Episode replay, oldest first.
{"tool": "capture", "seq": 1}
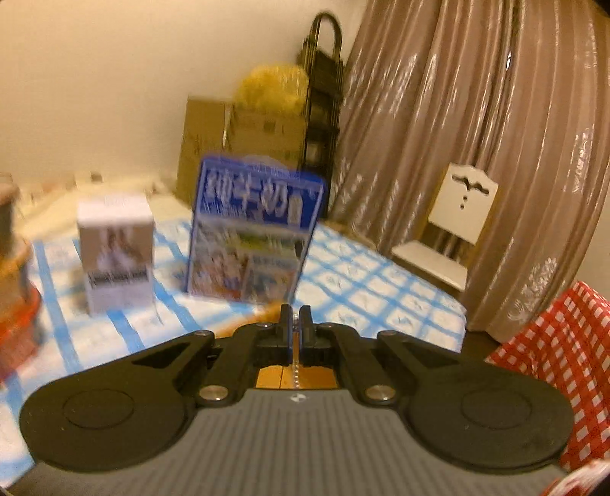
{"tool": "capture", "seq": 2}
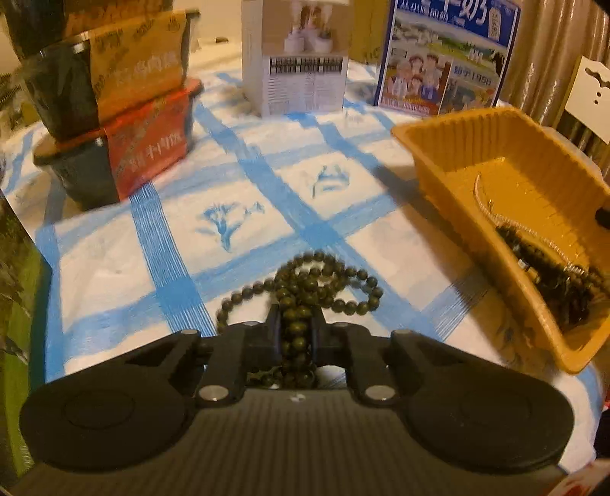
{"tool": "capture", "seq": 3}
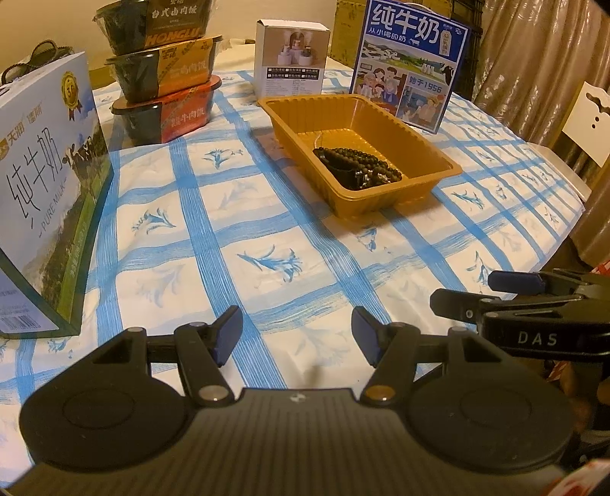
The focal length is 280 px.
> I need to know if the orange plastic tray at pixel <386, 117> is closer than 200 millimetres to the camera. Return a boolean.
False
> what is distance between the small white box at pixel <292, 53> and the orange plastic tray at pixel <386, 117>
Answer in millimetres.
Roughly 231 millimetres in a straight line.
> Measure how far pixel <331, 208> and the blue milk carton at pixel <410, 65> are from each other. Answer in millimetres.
That's roughly 421 millimetres.
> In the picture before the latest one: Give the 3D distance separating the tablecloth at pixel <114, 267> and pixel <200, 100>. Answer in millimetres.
They're about 370 millimetres apart.
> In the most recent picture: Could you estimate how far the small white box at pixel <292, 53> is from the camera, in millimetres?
475 millimetres, roughly.
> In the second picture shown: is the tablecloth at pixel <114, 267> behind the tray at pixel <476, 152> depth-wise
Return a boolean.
False
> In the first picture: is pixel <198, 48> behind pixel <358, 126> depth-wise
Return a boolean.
False
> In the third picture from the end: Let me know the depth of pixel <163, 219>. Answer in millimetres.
Pixel <163, 219> sits about 840 millimetres away.
